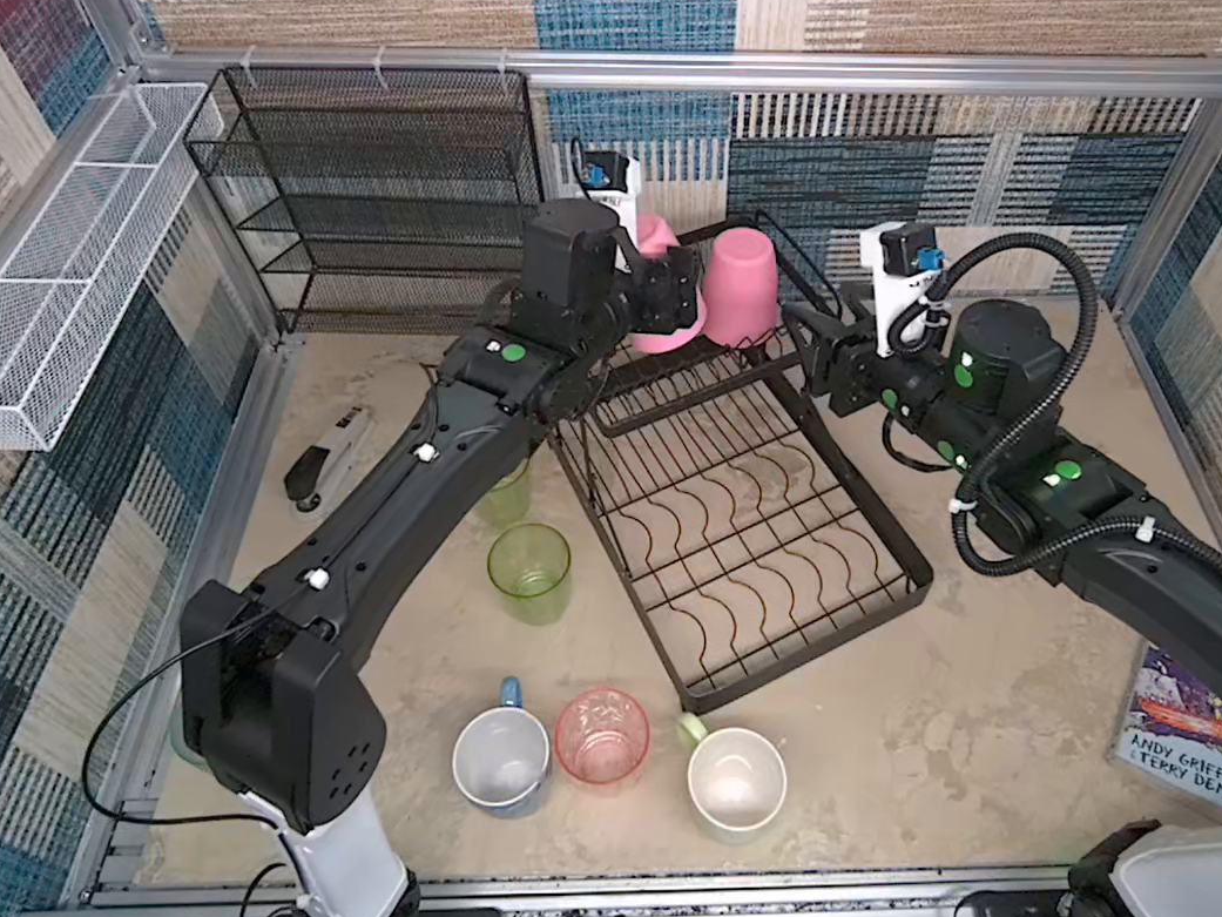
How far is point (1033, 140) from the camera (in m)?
1.087
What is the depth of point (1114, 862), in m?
0.653
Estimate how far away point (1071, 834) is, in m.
0.817
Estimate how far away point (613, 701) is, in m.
0.777
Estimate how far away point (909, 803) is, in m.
0.831
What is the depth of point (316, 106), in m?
1.015
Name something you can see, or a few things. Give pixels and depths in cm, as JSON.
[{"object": "white blue-handled mug", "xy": [500, 754], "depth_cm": 82.9}, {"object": "black mesh shelf unit", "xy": [279, 146], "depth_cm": 104.9}, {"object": "white wire mesh basket", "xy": [36, 323], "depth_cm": 75.1}, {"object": "pink translucent glass cup", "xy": [602, 734], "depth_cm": 86.2}]
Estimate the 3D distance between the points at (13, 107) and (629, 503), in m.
0.694
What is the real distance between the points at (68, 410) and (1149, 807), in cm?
99.7
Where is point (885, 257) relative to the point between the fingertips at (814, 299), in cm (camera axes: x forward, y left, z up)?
-11.4, -3.1, 1.8
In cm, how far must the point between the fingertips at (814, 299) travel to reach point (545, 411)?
27.1
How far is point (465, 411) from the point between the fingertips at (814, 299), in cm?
32.4
